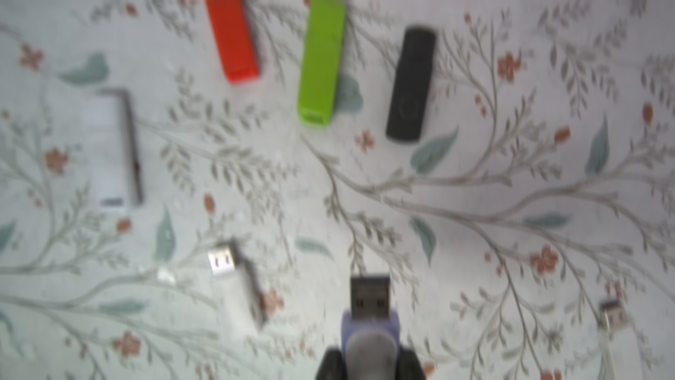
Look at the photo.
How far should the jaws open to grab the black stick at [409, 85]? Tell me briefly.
The black stick at [409, 85]: about 19 millimetres.
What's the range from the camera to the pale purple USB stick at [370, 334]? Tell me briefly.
Around 85 millimetres.
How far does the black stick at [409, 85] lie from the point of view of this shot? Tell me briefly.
The black stick at [409, 85] sits about 146 millimetres away.
